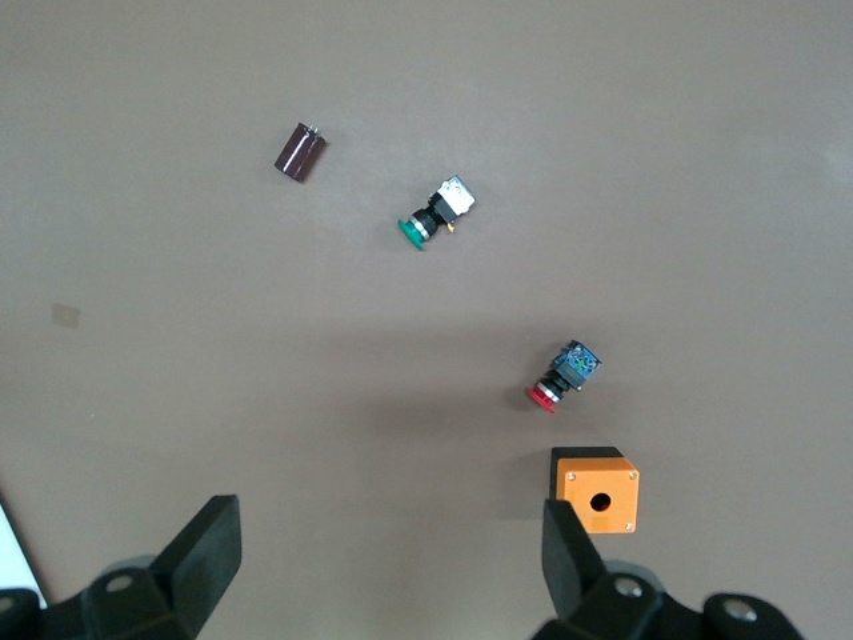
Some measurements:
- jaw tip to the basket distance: basket not found
